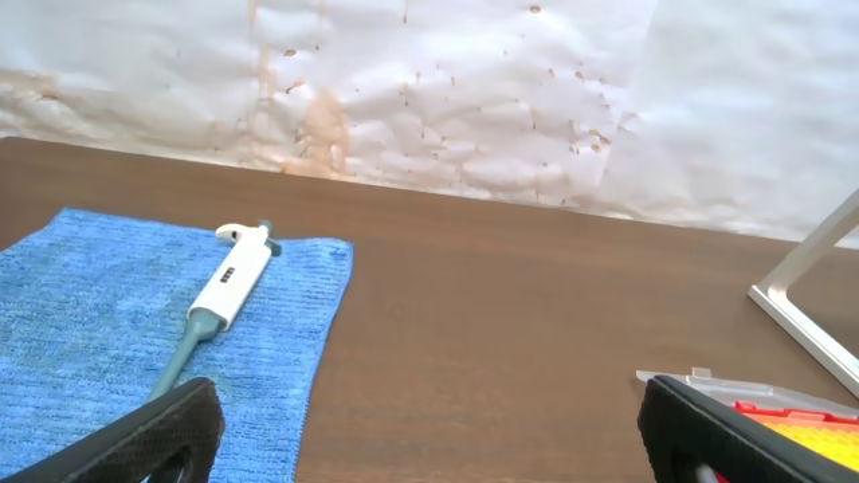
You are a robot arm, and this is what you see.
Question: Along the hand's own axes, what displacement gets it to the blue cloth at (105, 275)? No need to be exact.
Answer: It's 28 cm to the left, 11 cm down and 22 cm forward in the gripper's frame.

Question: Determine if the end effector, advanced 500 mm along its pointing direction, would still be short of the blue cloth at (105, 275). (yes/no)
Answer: no

